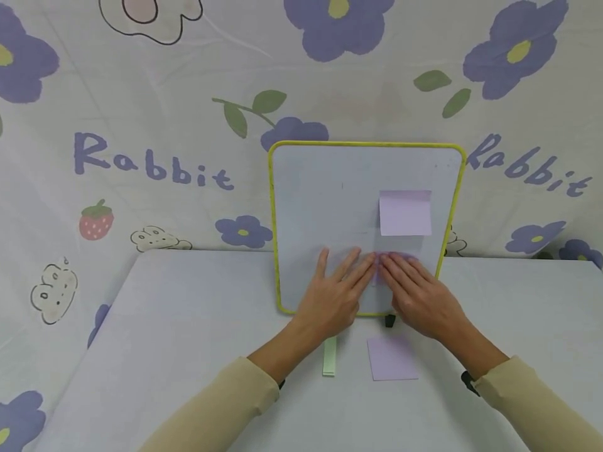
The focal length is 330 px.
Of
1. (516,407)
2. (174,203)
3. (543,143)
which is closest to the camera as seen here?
(516,407)

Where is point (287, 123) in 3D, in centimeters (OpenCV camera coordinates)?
(-2.0, -16.4, 47.3)

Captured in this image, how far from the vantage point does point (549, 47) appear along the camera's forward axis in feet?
1.244

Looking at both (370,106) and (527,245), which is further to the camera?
(527,245)

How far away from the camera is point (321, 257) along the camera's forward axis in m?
0.510

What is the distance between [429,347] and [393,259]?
0.207m

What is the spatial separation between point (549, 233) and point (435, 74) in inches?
18.46

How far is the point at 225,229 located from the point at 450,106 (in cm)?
48.9

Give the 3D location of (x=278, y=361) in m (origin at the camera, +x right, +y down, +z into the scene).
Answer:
(-0.027, 0.187, 0.411)

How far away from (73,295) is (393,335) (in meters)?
0.553

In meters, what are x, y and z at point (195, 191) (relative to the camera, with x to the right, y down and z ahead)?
(-0.192, -0.070, 0.610)

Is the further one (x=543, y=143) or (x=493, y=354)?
(x=543, y=143)

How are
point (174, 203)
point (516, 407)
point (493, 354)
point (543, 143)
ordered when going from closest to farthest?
point (516, 407)
point (493, 354)
point (543, 143)
point (174, 203)

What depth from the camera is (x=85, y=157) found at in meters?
0.549

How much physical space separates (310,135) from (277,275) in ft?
0.878

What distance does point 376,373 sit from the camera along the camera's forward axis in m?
0.540

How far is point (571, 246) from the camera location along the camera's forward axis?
72.9 centimetres

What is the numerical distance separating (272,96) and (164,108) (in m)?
0.158

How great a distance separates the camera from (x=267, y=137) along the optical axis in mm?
497

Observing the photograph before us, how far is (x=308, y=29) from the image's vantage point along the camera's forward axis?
1.224 ft

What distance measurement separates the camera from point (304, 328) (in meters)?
0.436

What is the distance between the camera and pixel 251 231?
2.294 ft
